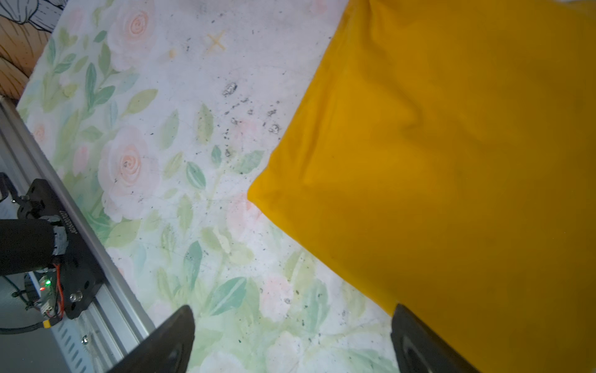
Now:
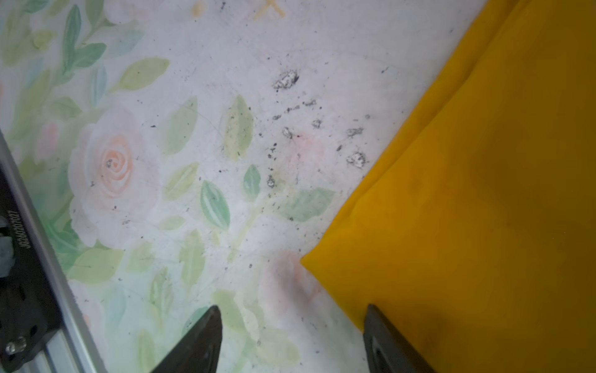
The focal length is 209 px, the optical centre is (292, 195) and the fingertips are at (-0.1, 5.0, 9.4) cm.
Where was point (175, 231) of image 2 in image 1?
[173, 198]
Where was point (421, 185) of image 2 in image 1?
[301, 142]
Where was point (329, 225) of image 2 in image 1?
[261, 172]
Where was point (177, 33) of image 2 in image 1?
[160, 71]
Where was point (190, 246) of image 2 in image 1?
[183, 205]
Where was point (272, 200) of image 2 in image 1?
[229, 164]
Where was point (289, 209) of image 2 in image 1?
[239, 167]
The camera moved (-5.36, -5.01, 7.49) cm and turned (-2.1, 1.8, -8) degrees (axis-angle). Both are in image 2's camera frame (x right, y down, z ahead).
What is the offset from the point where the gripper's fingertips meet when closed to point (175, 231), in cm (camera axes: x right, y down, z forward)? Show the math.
Same point in image 1: (173, 198)
Lens distortion: small
Corrected for the turn = (173, 198) rotated by (2.1, -1.8, 8) degrees = (165, 173)
Shift in y = 173 − 231 = -58 px
Pixels from centre = 173 − 195 = -22 px
Depth = (focal length × move down − pixels from centre × move ahead) / shift = (209 × (-5.01) − (-22) × 7.49) / (-58) = (-1047.09 − (-164.78)) / (-58) = -882.31 / (-58) = 15.2 cm
Right of the camera = (x − centre x) × depth / focal length = (175 − 292) × 15.2 / 209 = -8.5 cm
Down from the camera = (y − centre y) × depth / focal length = (231 − 195) × 15.2 / 209 = 2.6 cm
From the fingertips = (right, down, depth) − fingertips = (-8.5, 2.6, 15.2) − (-0.1, 5.0, 9.4) = (-8.4, -2.4, 5.8) cm
Between the fingers? no
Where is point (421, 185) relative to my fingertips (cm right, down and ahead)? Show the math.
Same point in image 1: (301, 142)
Lens distortion: small
Corrected for the turn = (301, 142) rotated by (2.1, -1.8, 8) degrees = (302, 135)
Shift in x = 302 − 421 = -119 px
Pixels from centre = 302 − 292 = 10 px
Depth = (focal length × move right − pixels from centre × move ahead) / shift = (209 × (-5.36) − 10 × 7.49) / (-119) = (-1120.24 − 74.9) / (-119) = -1195.14 / (-119) = 10.0 cm
Right of the camera = (x − centre x) × depth / focal length = (421 − 292) × 10.0 / 209 = 6.2 cm
Down from the camera = (y − centre y) × depth / focal length = (185 − 195) × 10.0 / 209 = -0.5 cm
From the fingertips = (right, down, depth) − fingertips = (6.2, -0.5, 10.0) − (-0.1, 5.0, 9.4) = (6.3, -5.5, 0.6) cm
Between the fingers? no
